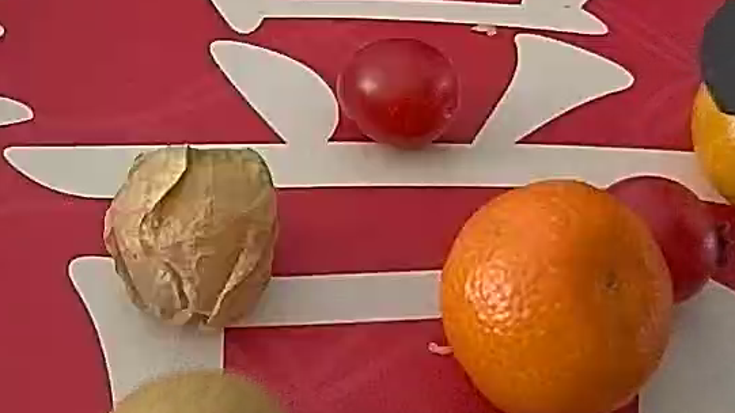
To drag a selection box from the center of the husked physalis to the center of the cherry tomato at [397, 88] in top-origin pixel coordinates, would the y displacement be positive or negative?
Negative
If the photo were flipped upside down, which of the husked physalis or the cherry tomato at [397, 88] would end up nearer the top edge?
The husked physalis
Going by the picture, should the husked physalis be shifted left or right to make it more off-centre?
Left
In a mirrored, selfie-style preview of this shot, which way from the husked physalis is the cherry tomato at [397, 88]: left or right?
Left
